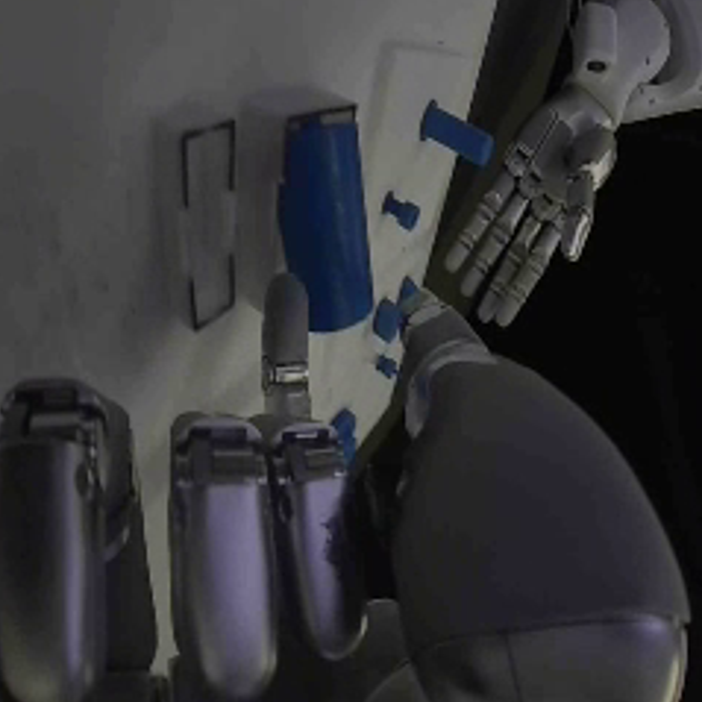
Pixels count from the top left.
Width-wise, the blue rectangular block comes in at 29 mm.
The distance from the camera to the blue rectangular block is 125 mm.
